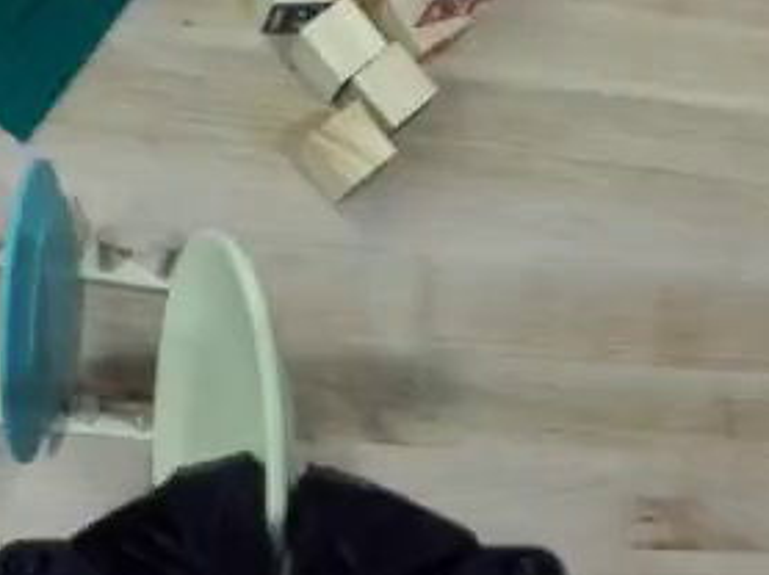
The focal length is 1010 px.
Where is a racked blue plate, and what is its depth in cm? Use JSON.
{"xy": [34, 305], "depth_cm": 33.9}
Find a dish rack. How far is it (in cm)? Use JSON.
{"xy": [112, 427], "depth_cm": 43.8}
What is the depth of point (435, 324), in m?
0.484
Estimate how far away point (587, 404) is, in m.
0.496
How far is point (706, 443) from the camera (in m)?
0.506
